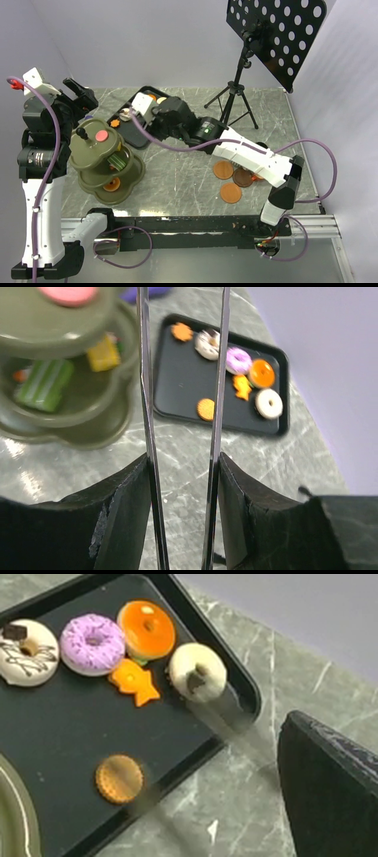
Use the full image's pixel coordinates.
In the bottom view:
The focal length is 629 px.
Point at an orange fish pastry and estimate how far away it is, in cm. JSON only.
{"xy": [133, 678], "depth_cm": 67.1}
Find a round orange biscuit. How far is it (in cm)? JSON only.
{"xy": [119, 777], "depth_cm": 61.4}
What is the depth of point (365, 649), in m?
0.811
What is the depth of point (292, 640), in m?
0.822
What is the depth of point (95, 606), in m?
0.705
